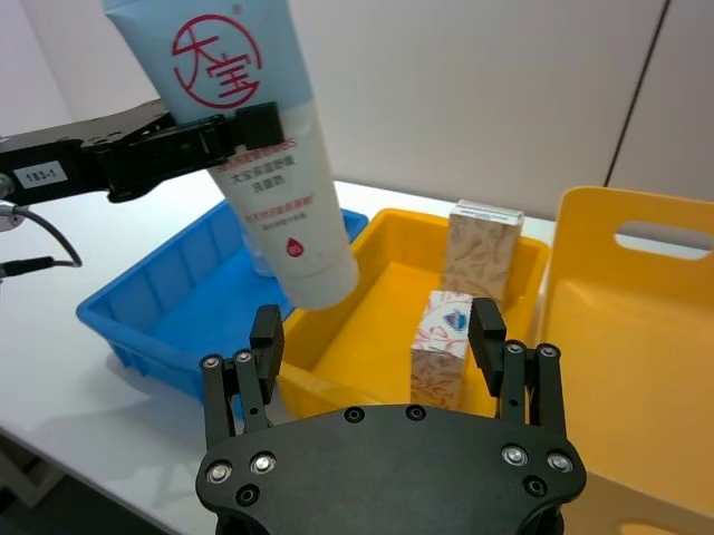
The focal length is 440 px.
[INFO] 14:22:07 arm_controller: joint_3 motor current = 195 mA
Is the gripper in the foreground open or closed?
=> Open
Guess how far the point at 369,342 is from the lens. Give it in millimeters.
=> Approx. 405 mm.
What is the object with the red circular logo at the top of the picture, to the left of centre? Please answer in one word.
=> Tube
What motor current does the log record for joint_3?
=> The log records a motor current of 195 mA for joint_3.
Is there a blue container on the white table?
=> Yes, there is a blue container on the table.
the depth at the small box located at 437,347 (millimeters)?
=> Approx. 260 mm.
